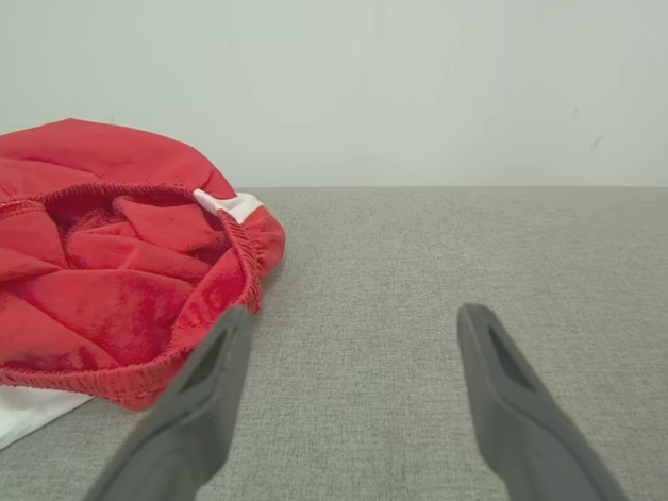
depth to the spot at column 537, row 67 (centimeters) = 60.9
the spot at column 113, row 143 z-depth (centimeters) = 35.5
farther one between the spot at column 165, row 273 and the spot at column 566, row 133 = spot at column 566, row 133
the spot at column 167, row 422 camera depth (centimeters) = 7.8
3D distance between the spot at column 165, row 273 and the spot at column 566, row 133 (centimeters) = 54.4
